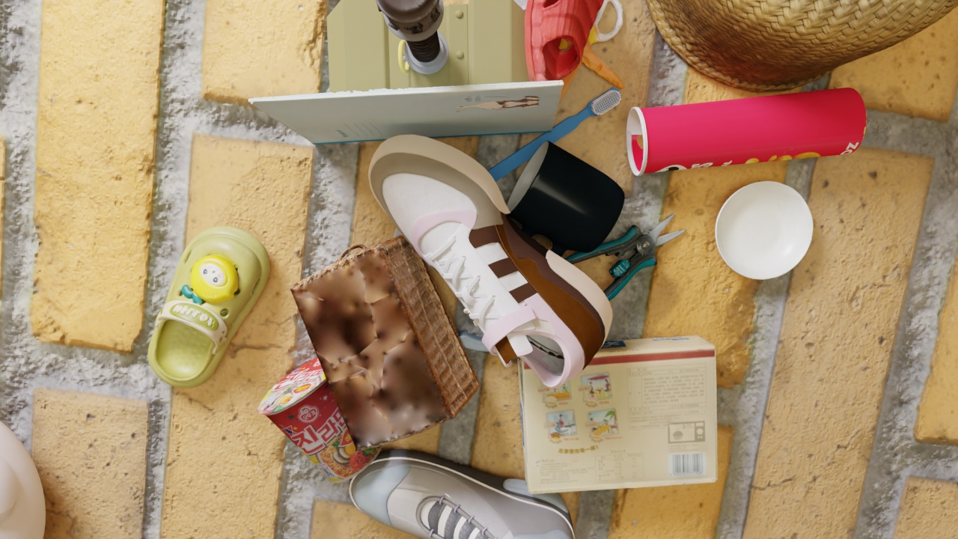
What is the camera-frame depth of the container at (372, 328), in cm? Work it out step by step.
Edge pixels: (349, 247), (427, 428)
Real size parallel to the image plane ≈ 19.8 cm
Size in pixels = sqrt((427 - 349)^2 + (428 - 247)^2) = 197 px
Focal length ≈ 690 px
Depth = focal length * real size / size in pixels = 690 * 19.8 / 197 = 69.4 cm
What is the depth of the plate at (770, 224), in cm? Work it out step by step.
Edge pixels: (714, 230), (813, 230)
Real size parallel to the image plane ≈ 10.6 cm
Size in pixels = 813 - 714 = 99 px
Depth = focal length * real size / size in pixels = 690 * 10.6 / 99 = 73.9 cm
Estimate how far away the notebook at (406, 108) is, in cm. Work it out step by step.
Edge pixels: (251, 104), (561, 88)
Real size parallel to the image plane ≈ 28.6 cm
Size in pixels = sqrt((561 - 251)^2 + (104 - 88)^2) = 310 px
Depth = focal length * real size / size in pixels = 690 * 28.6 / 310 = 63.7 cm
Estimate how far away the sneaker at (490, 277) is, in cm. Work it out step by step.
Edge pixels: (378, 146), (587, 364)
Real size parallel to the image plane ≈ 28.6 cm
Size in pixels = sqrt((587 - 378)^2 + (364 - 146)^2) = 302 px
Depth = focal length * real size / size in pixels = 690 * 28.6 / 302 = 65.3 cm
